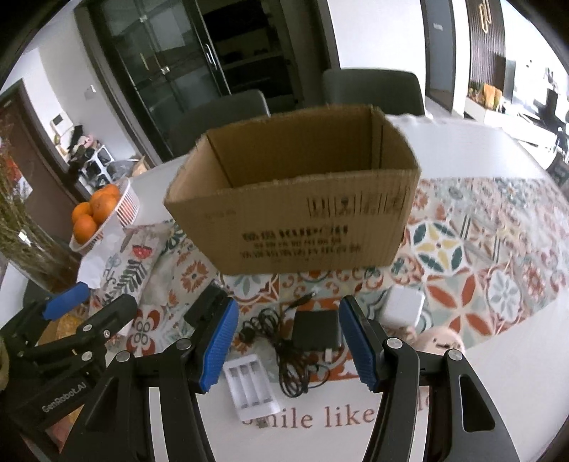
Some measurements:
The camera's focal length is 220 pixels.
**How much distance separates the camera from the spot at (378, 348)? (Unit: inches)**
2.7 in.

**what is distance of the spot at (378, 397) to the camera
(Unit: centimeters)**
17.6 cm.

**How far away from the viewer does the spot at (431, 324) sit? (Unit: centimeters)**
20.3 cm.

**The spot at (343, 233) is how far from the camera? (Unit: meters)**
0.209 m.

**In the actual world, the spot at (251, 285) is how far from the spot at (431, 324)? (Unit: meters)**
0.236 m.

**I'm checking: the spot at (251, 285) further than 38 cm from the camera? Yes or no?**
No.

